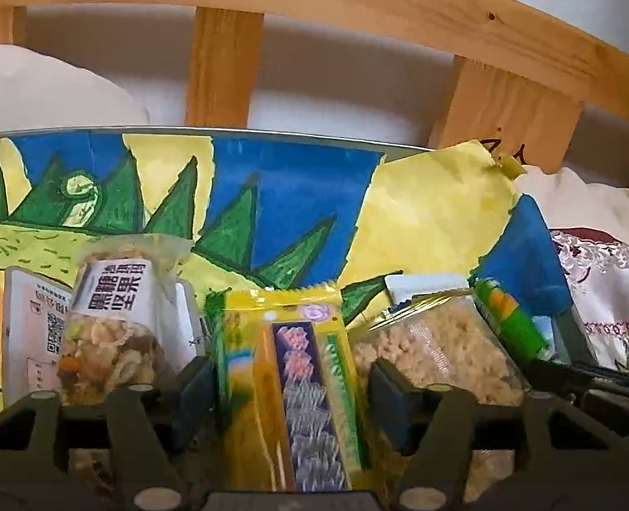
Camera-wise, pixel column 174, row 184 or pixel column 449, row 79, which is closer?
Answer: pixel column 174, row 184
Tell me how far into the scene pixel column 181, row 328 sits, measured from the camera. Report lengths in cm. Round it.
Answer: 17cm
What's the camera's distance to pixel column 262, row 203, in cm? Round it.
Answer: 25cm
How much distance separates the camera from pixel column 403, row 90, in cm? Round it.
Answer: 32cm
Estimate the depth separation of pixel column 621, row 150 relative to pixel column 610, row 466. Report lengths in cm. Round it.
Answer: 29cm
